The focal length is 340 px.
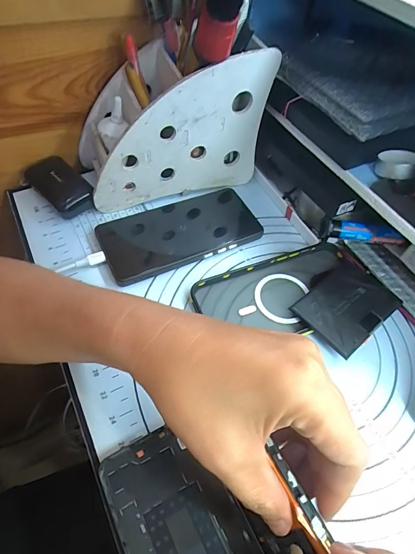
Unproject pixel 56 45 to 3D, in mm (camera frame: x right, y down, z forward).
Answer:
(-133, -204, 299)

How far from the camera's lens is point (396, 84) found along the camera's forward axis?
29.4cm

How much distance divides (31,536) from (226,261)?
1.291ft

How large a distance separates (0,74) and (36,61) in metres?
0.03

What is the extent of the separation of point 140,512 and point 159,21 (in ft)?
1.29

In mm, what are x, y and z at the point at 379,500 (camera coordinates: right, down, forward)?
(119, 155, 234)

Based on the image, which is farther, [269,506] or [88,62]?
[88,62]

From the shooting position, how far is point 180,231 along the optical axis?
0.43 meters

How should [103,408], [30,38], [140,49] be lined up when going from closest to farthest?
[103,408], [30,38], [140,49]

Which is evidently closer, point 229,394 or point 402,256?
point 229,394

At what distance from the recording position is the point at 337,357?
0.955ft

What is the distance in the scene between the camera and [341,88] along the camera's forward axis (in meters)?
0.29

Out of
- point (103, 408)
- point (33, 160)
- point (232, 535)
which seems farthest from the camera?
point (33, 160)

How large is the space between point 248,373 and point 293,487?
0.248ft

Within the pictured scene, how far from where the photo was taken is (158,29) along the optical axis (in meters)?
0.31

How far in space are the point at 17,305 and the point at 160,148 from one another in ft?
0.64

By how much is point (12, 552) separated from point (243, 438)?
411 millimetres

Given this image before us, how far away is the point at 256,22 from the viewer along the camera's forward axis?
334 mm

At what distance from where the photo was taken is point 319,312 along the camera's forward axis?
296mm

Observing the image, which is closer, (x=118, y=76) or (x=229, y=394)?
(x=229, y=394)

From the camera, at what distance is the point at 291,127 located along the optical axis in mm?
343

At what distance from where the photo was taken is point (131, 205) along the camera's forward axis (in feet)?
1.22

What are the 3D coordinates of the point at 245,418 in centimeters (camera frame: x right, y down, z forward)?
(1.7, 6.4, 15.2)
